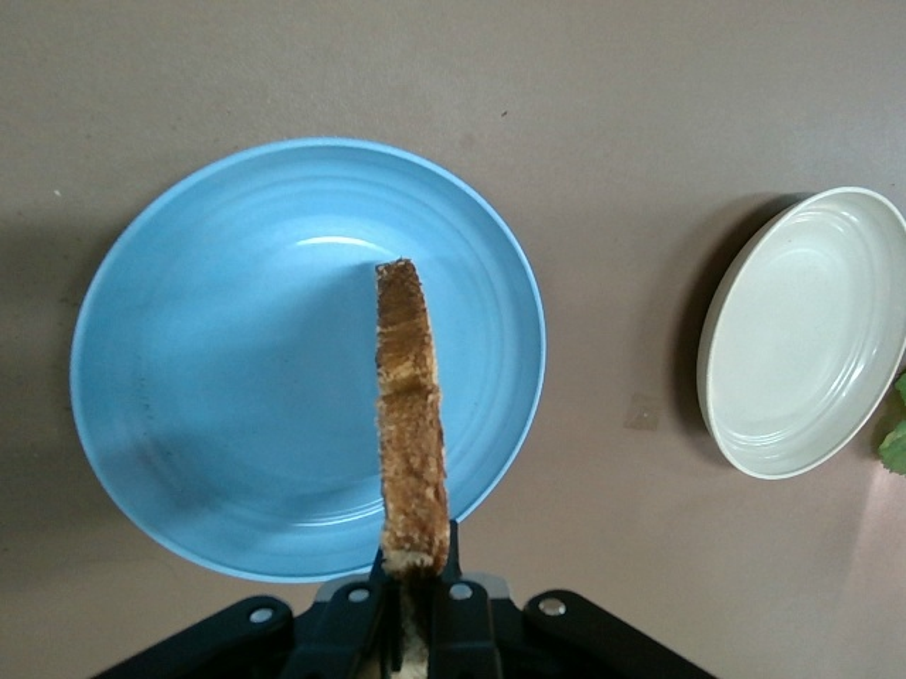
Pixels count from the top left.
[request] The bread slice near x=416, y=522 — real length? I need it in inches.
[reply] ~3.4 inches.
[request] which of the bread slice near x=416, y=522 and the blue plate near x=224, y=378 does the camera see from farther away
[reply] The blue plate.
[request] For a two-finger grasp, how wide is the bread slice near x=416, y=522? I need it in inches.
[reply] ~0.6 inches.
